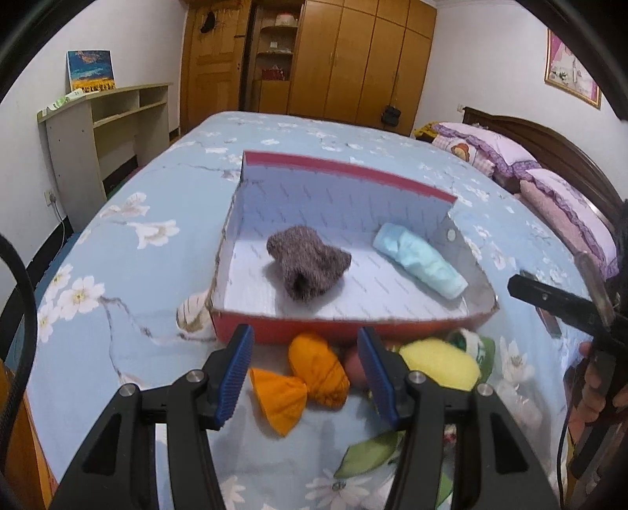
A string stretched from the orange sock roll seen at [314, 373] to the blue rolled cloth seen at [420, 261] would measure 184 millimetres.
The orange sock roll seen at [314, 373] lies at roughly 150 millimetres from the camera.
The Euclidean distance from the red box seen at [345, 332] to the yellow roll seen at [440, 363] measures 72 millimetres.
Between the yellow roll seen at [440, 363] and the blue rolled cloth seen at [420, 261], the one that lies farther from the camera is the blue rolled cloth.
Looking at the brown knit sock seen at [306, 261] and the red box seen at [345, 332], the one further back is the brown knit sock.
